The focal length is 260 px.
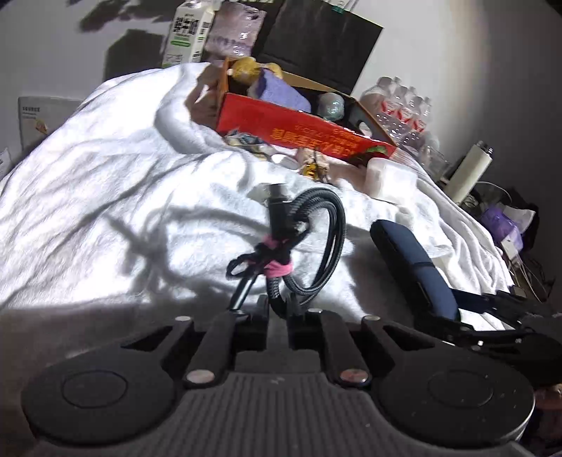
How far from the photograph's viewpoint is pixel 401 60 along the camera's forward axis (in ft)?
1.937

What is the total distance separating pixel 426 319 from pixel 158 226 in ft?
0.758

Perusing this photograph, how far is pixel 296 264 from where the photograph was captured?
0.229 metres

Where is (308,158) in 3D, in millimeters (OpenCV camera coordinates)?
(41, -105, 348)

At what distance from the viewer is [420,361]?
59 millimetres

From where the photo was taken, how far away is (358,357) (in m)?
0.066

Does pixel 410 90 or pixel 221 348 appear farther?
pixel 410 90

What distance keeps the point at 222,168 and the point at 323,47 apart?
489mm

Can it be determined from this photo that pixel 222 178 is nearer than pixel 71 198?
No

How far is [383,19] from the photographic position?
0.511m

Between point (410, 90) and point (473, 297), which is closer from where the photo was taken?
point (473, 297)

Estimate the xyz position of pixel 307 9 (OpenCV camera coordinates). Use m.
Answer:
(0.068, -0.538, 0.452)

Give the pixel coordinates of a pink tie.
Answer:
(277, 269)

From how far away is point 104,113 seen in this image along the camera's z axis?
262 millimetres

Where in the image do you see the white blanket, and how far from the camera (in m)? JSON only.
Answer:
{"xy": [105, 196], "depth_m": 0.199}

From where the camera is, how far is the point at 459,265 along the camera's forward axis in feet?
1.172

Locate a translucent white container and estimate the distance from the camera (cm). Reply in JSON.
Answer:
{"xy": [390, 179], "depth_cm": 36.6}

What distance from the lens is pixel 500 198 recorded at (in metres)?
0.832

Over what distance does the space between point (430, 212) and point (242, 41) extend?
56.3 cm

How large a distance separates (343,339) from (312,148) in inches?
15.05
